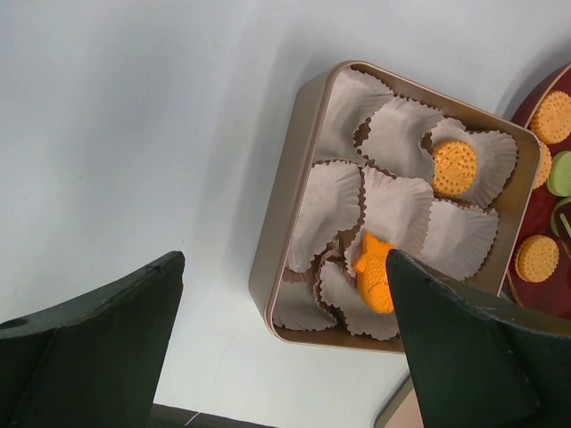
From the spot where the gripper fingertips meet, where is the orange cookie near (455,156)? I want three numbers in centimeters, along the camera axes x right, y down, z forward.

(14.1, -6.8, 13.9)

